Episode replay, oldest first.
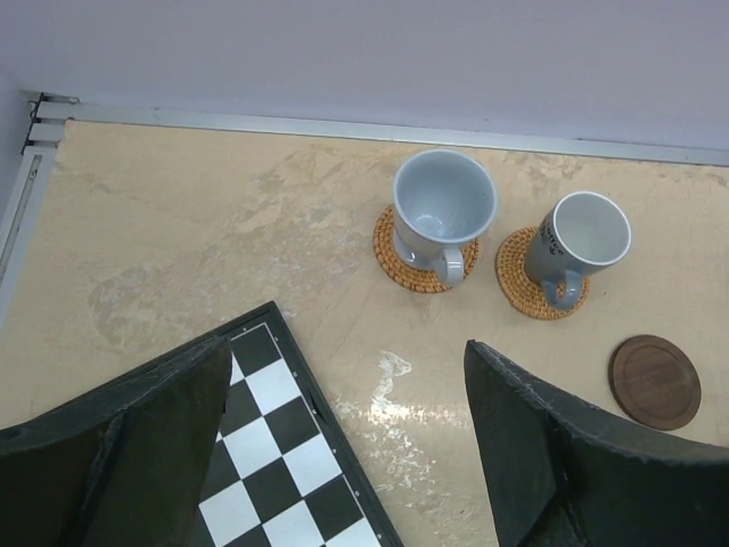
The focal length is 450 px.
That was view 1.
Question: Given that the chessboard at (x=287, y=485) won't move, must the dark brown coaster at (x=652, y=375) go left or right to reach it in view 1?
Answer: left

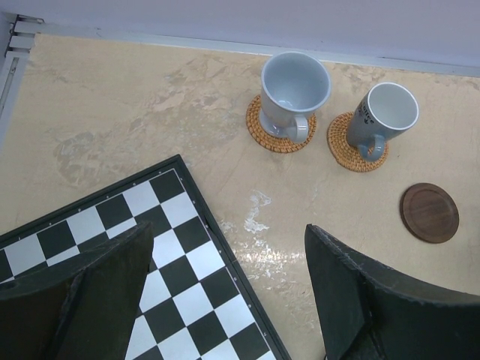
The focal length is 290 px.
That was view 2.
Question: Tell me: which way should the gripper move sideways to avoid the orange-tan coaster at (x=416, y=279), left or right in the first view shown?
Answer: left

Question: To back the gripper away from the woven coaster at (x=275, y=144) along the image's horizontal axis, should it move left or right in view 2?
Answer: left

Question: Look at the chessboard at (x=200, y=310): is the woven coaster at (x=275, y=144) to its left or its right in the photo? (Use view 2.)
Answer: right

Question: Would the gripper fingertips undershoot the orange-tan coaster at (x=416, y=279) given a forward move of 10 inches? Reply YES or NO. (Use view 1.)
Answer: NO

